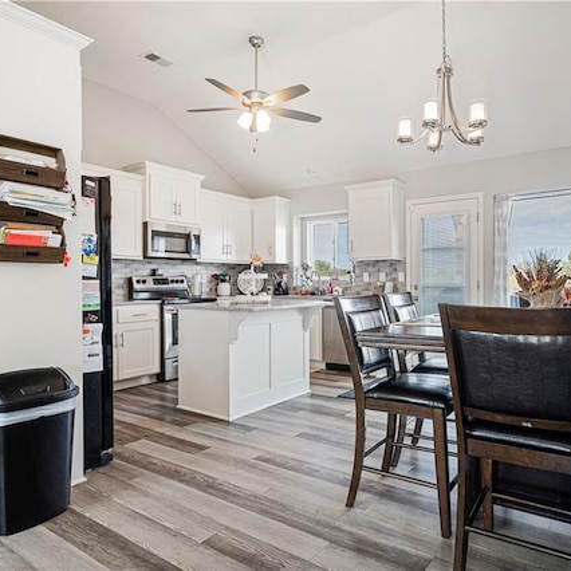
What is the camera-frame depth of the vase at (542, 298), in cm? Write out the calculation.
Edge pixels: (519, 297), (565, 294)
Real size across the line of sight ≈ 22.9 cm
Size in pixels = √((565 − 519)² + (297 − 294)²) = 46 px
Focal length ≈ 440 px
Distance = focal length × real size ÷ size in pixels = 440 × 22.9 ÷ 46 = 219.0 cm
